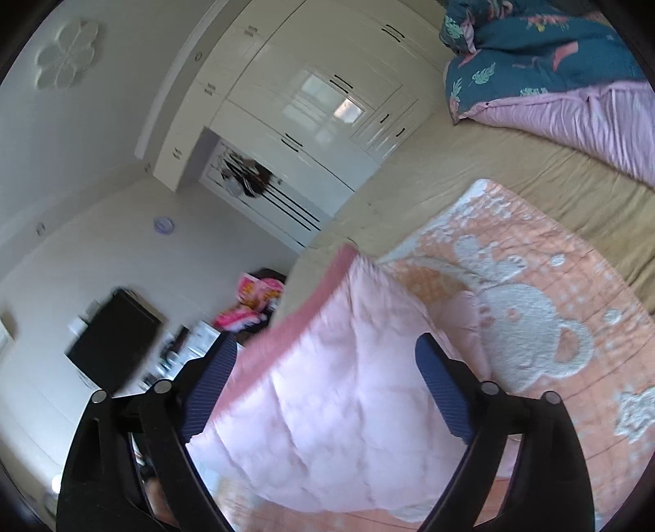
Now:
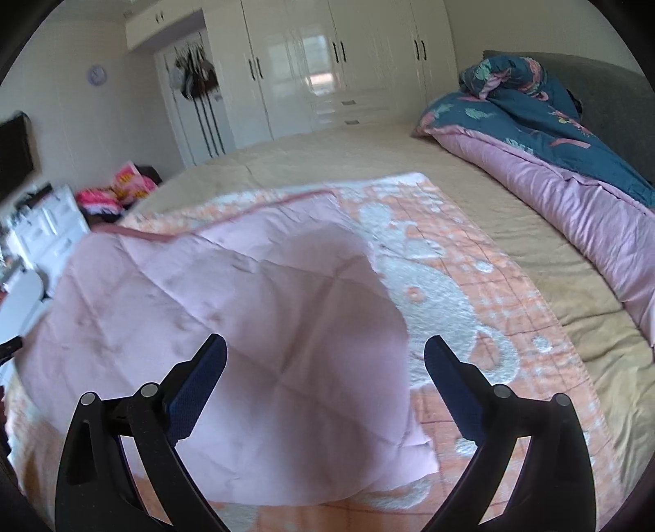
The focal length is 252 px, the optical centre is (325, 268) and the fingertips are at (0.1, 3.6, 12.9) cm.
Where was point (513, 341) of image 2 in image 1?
[588, 324]
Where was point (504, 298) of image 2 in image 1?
[578, 284]
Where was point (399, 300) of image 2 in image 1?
[503, 326]
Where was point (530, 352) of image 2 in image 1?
[602, 330]
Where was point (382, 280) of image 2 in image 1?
[488, 313]
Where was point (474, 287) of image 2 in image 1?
[553, 287]
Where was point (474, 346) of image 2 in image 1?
[558, 344]
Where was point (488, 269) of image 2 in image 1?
[561, 260]
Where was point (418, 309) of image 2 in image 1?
[517, 328]
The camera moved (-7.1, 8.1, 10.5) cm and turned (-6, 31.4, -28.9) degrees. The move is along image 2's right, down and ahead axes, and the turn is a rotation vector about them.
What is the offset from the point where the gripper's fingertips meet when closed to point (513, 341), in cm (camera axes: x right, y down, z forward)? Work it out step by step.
Same point in image 1: (588, 324)
Lens distortion: too large to triangulate
Depth ≈ 19.2 cm
Right of the camera ≈ 18.8 cm
Down from the camera ≈ 7.2 cm
Offset = (right, down, depth) − fingertips = (18.8, 7.2, 19.2) − (0.1, 3.6, 12.9) = (18.7, 3.6, 6.3) cm
Between the fingers? no
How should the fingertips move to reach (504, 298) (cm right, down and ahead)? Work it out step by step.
Same point in image 1: (578, 284)
Lens distortion: too large to triangulate
Depth ≈ 23.8 cm
Right of the camera ≈ 20.9 cm
Down from the camera ≈ 3.4 cm
Offset = (right, down, depth) − fingertips = (20.9, 3.4, 23.8) − (0.1, 3.6, 12.9) = (20.8, -0.2, 10.9) cm
Between the fingers? no
